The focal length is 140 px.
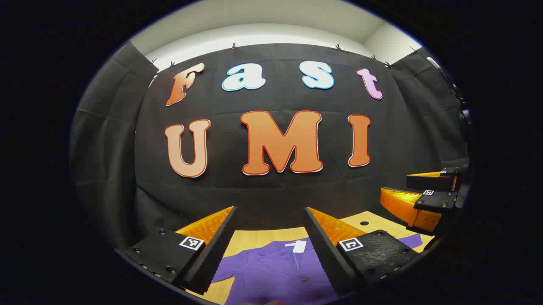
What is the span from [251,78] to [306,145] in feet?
1.64

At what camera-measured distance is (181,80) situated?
2.056 ft

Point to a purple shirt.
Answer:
(271, 270)

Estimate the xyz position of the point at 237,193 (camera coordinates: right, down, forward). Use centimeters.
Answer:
(-16.9, 21.9, 64.1)

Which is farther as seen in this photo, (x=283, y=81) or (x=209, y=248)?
(x=283, y=81)

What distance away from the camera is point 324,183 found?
0.63 meters

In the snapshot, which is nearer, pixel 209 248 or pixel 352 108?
pixel 209 248

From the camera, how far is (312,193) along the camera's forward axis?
64.8 cm

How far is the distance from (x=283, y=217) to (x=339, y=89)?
2.794ft

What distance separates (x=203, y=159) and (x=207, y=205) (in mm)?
291

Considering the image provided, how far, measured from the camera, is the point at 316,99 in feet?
2.02

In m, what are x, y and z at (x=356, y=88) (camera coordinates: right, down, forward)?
(0.504, -0.449, 0.595)

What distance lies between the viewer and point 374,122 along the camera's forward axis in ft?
1.99

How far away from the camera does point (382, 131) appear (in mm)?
611

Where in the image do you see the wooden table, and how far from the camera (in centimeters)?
(254, 238), 61.1 centimeters

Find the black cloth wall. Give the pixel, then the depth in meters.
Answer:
[271, 191], 0.645 meters

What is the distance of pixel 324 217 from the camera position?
0.391ft

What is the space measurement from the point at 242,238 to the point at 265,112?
766 millimetres

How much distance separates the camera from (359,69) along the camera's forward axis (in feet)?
1.90

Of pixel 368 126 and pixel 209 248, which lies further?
pixel 368 126
